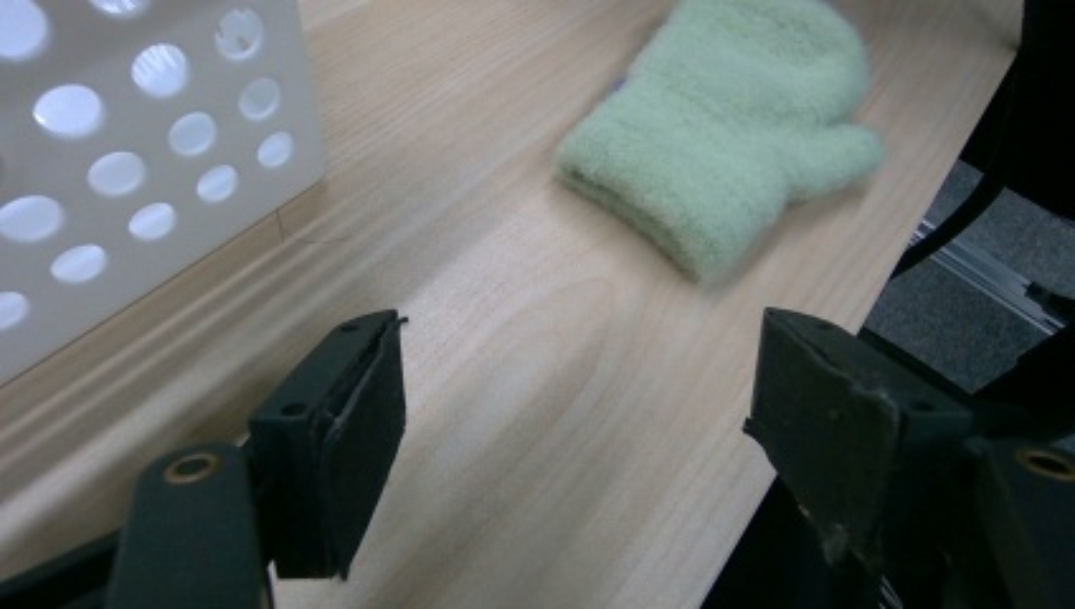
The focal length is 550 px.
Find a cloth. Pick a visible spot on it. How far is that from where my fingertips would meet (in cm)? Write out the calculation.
Where the fingertips would meet: at (584, 341), depth ≈ 11.4 cm
Cloth: at (718, 138), depth ≈ 15.4 cm
Forward = object depth - fingertip depth = 15.4 - 11.4 = 4.0 cm
Right of the fingertips ≈ 4.1 cm
Down from the fingertips ≈ -5.4 cm
Straight-line distance = sqrt(forward^2 + right^2 + down^2) = sqrt(4.0^2 + 4.1^2 + (-5.4)^2) = 7.9 cm
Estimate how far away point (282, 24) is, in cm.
10.4
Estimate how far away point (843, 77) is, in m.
0.175
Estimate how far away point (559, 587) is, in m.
0.114
